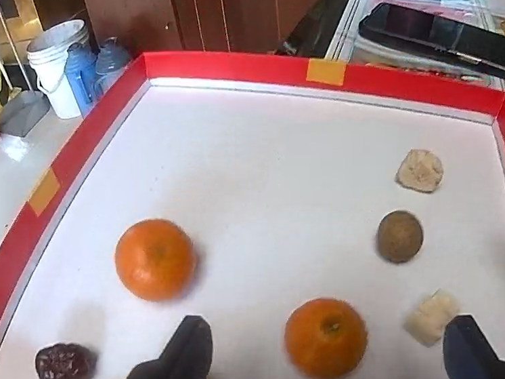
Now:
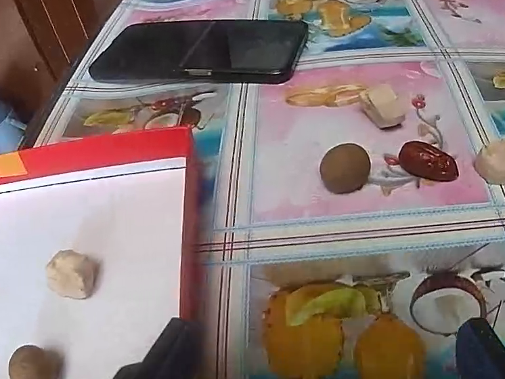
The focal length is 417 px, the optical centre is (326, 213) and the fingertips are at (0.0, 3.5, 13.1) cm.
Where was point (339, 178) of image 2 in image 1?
out of view
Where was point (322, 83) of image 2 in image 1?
out of view
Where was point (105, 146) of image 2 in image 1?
[426, 86]
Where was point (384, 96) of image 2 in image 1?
out of view
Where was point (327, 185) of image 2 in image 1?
out of view
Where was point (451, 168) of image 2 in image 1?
out of view
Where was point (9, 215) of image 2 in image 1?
[316, 115]
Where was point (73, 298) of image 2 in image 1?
[418, 191]
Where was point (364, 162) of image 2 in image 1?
out of view
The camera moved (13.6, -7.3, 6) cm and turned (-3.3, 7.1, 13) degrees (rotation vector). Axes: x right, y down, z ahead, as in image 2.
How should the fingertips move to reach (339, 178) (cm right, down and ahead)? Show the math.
Same point in image 1: out of view, so can't triangulate
Depth by eye ≈ 20.3 cm
Right of the camera = (x - centre x) · depth / focal length = (339 - 326) · 20.3 / 417 = 0.6 cm
Down from the camera = (y - centre y) · depth / focal length = (178 - 213) · 20.3 / 417 = -1.7 cm
From the fingertips = (right, down, depth) - fingertips = (0.6, -1.7, 20.3) - (0.0, 3.5, 13.1) = (0.6, -5.2, 7.2) cm
If I closed now, would that point be between the fingertips? no
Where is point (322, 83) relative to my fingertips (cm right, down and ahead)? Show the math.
Same point in image 1: out of view, so can't triangulate
Depth by eye ≈ 26.7 cm
Right of the camera ≈ -0.2 cm
Down from the camera ≈ -8.6 cm
From the fingertips = (right, down, depth) - fingertips = (-0.2, -8.6, 26.7) - (0.0, 3.5, 13.1) = (-0.2, -12.1, 13.6) cm
If I closed now, would that point be between the fingertips? no
